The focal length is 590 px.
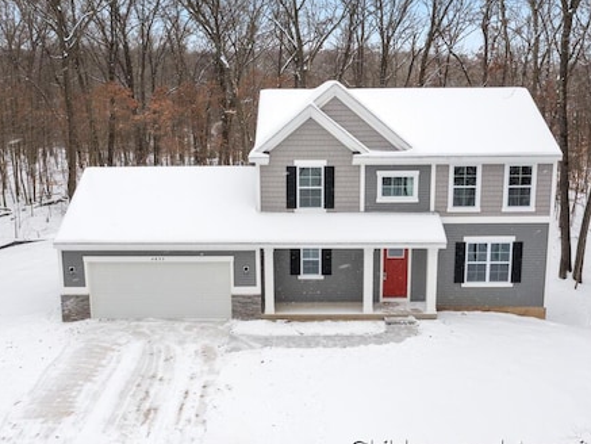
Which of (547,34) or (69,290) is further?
(547,34)

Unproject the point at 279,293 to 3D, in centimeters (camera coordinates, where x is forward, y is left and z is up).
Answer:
(1592, 44, -193)

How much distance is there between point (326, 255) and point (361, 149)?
2925mm

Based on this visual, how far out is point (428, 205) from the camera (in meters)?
15.6

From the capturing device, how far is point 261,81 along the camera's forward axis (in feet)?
104

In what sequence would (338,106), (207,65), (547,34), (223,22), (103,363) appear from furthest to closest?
(207,65) → (223,22) → (547,34) → (338,106) → (103,363)

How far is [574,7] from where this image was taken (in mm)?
17638

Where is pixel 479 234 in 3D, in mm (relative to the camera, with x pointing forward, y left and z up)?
(15555, -4877, -342)

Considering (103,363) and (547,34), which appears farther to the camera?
(547,34)

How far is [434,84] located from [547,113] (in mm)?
6638

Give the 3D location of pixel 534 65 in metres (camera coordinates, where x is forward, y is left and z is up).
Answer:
(24.50, -9.99, 6.52)

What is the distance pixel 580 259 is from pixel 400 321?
7.76 m

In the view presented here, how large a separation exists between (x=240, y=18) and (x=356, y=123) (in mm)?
17798

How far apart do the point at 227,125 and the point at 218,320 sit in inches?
564

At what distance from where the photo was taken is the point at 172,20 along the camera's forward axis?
3325 centimetres

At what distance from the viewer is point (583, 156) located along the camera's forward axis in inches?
1468

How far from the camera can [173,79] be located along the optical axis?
141 feet

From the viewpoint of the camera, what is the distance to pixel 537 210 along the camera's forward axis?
1530 centimetres

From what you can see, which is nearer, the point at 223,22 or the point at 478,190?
the point at 478,190

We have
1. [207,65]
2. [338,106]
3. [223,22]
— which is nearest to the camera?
[338,106]

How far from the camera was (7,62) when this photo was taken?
1523 inches

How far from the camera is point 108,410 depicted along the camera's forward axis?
424 inches

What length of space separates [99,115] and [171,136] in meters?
3.86
